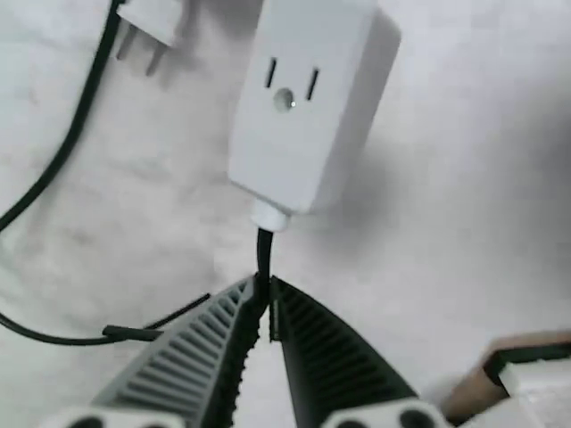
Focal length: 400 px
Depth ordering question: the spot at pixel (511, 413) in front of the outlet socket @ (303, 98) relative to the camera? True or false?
False

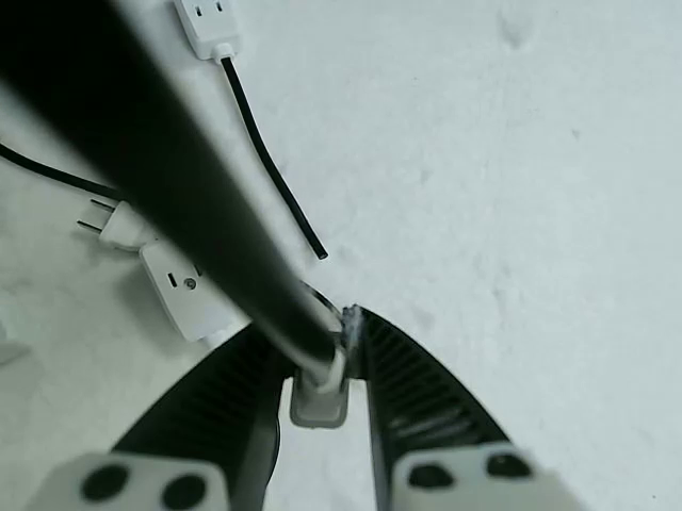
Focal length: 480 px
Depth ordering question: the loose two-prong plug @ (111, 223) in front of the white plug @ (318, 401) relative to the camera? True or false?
False

